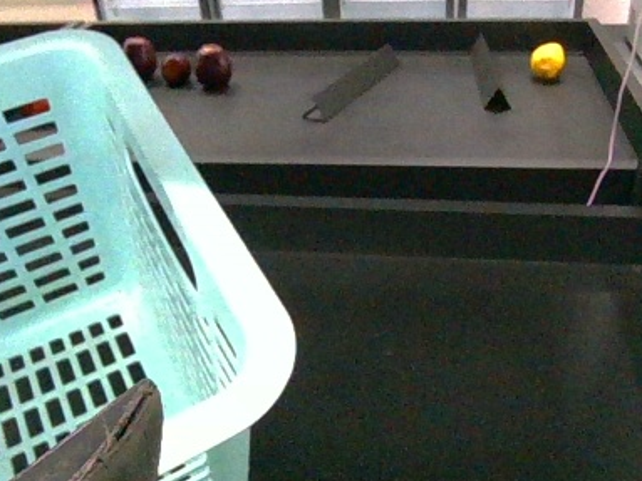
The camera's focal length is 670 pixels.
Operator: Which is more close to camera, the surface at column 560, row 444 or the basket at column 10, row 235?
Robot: The basket at column 10, row 235.
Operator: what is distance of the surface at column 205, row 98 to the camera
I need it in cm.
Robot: 133.2cm.
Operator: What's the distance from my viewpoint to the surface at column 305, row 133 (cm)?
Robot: 115.8cm.
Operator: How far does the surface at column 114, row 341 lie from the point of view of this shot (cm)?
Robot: 48.1cm.
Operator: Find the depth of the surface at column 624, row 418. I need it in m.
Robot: 0.596m.
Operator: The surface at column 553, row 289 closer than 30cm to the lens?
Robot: No.
